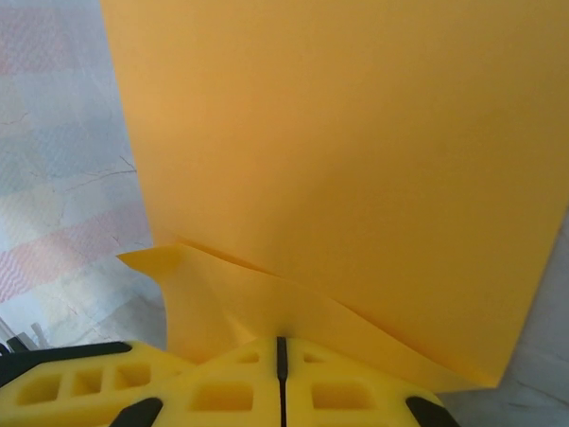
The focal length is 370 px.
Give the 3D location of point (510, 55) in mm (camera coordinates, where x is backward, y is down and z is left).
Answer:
(-44, -19, -27)

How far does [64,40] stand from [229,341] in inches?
3.94

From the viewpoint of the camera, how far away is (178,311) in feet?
0.396

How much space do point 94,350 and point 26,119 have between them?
99mm

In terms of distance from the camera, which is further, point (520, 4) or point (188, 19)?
point (188, 19)

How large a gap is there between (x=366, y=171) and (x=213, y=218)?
0.045 m

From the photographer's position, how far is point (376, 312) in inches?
2.78

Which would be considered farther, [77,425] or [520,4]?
[77,425]

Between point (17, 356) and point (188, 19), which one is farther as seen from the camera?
point (17, 356)

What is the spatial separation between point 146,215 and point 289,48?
0.241 feet

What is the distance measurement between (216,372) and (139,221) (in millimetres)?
65

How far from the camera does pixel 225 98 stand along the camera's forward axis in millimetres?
75

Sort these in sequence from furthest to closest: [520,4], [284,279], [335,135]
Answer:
1. [284,279]
2. [335,135]
3. [520,4]

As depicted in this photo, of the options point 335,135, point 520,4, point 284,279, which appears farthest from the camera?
point 284,279

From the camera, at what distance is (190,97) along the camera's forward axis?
8.1cm

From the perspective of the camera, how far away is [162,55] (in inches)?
3.23

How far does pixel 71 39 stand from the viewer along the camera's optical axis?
4.09 inches

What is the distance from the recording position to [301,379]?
6.8cm

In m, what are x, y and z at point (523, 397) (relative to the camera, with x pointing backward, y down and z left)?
(-0.059, 0.029, -0.038)

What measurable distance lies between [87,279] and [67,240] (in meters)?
0.021

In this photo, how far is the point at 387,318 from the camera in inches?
2.74

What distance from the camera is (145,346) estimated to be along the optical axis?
12.0 centimetres

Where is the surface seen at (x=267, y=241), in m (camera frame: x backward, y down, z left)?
(-0.083, 0.006, 0.004)
